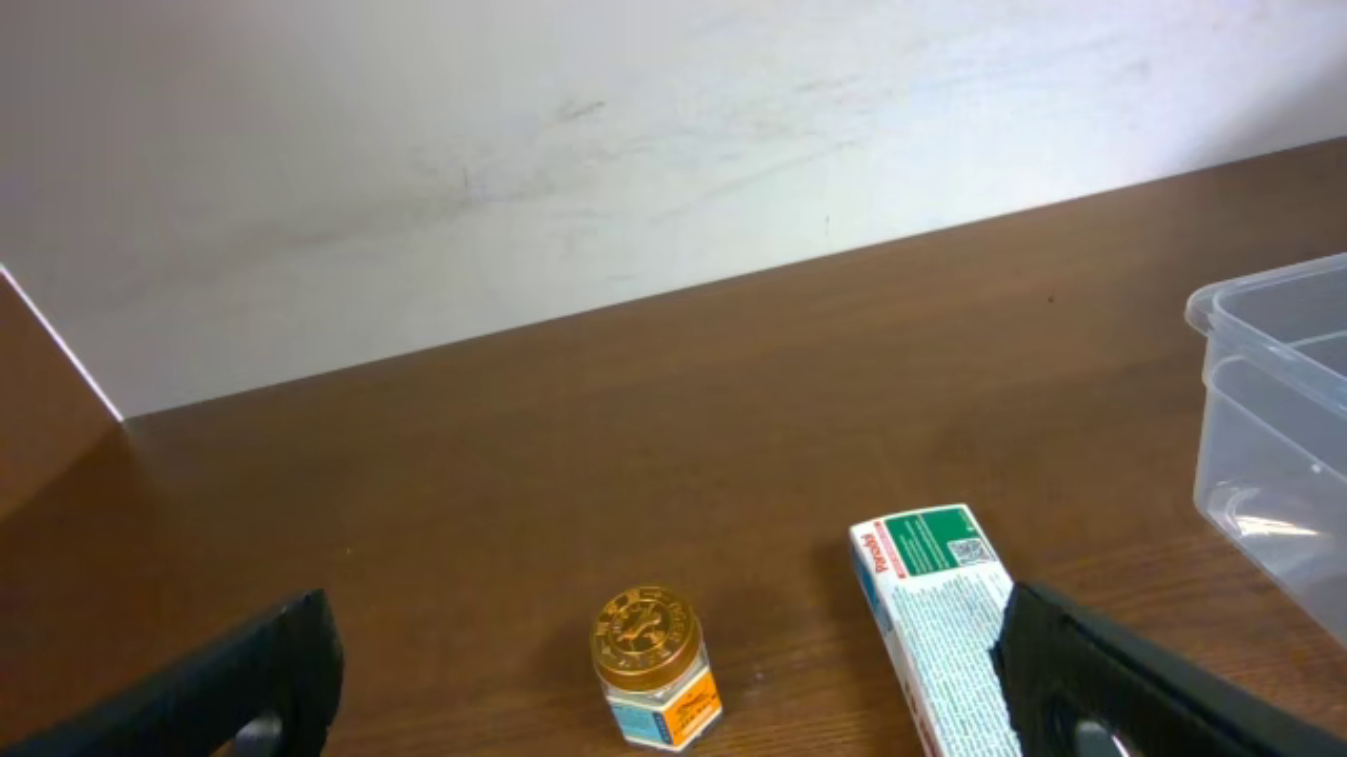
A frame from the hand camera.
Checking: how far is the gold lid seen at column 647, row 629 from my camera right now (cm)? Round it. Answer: 24
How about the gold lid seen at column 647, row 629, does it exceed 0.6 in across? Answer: Yes
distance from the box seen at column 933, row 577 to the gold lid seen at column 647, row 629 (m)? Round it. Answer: 0.11
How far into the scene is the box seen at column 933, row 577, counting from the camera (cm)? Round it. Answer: 26
